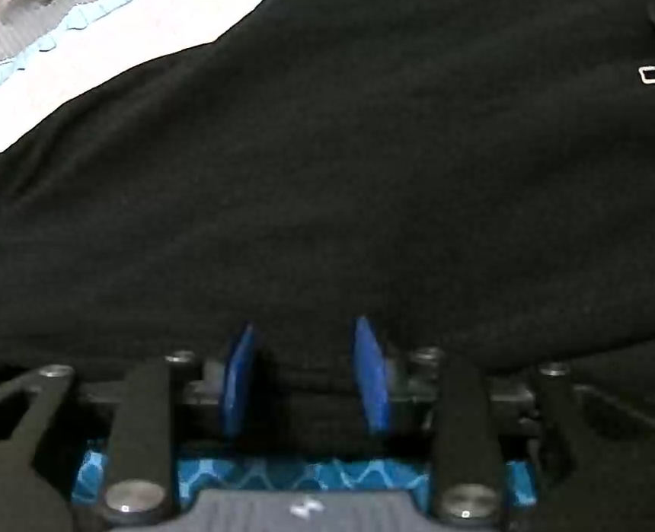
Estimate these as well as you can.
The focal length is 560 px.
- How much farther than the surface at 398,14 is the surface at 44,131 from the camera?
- 86 mm
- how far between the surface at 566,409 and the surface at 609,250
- 57 mm
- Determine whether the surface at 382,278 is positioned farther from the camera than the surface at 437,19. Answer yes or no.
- no
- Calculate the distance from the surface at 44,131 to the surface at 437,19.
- 216 mm
